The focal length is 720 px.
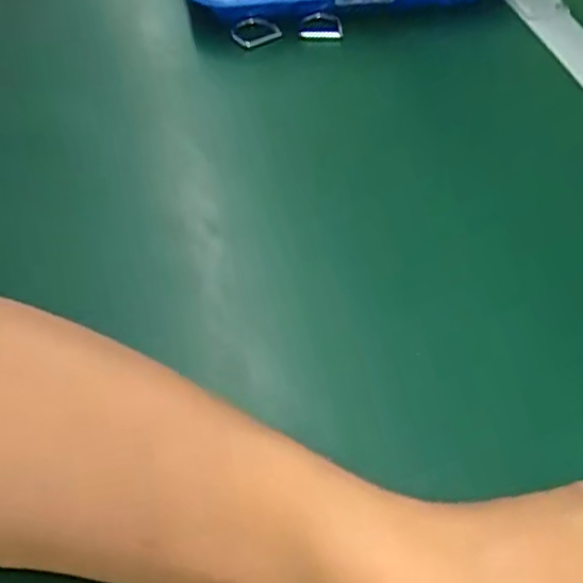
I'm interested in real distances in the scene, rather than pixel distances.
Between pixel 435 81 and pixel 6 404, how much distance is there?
17.24 inches

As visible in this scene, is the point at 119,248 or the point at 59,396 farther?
the point at 119,248

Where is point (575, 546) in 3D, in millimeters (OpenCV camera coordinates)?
(80, 72, 201)

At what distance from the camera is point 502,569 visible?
0.20 m

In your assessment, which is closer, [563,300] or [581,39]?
[581,39]

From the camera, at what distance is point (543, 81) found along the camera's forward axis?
577mm

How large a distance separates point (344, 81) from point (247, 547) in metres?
0.42

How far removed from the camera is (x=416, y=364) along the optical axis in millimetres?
758

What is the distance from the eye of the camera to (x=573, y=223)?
0.64m

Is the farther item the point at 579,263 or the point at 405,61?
the point at 579,263

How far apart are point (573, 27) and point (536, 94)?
59 mm

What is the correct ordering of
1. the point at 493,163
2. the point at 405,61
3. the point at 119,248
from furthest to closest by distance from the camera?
1. the point at 119,248
2. the point at 493,163
3. the point at 405,61

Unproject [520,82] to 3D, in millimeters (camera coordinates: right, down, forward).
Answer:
(187, -171, 572)

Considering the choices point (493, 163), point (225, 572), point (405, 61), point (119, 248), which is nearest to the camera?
point (225, 572)

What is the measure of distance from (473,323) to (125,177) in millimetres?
374

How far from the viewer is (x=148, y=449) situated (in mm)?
245

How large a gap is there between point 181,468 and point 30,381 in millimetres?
62

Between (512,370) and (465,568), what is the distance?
1.868 ft

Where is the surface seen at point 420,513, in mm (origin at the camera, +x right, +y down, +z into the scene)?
(40, 68, 222)

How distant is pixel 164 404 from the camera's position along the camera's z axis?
0.837 ft

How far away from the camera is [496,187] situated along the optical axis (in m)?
0.64

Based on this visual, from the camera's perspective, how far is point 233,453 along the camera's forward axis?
0.24 m

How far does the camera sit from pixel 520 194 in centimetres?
64.1
